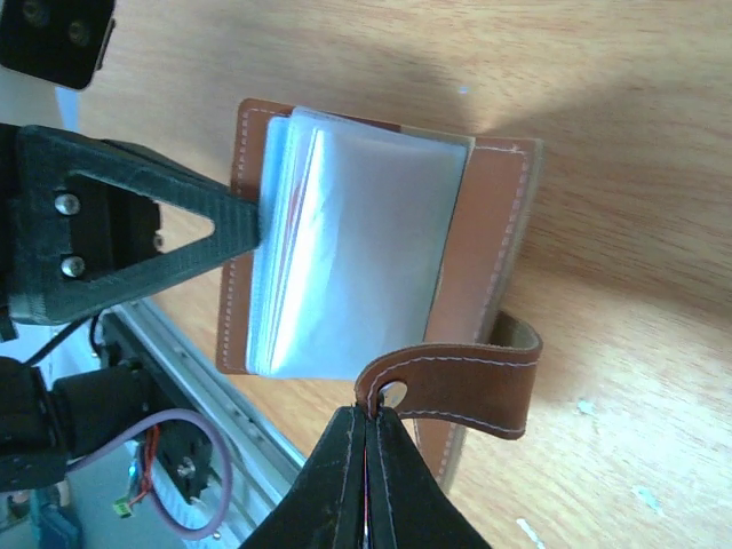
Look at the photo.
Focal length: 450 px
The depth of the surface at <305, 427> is 0.248 metres.
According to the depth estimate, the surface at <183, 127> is 0.312 metres from the camera.
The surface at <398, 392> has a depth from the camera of 0.094 metres.
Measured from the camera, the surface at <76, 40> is 0.166 metres away.
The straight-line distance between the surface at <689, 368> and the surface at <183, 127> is 0.313 metres.
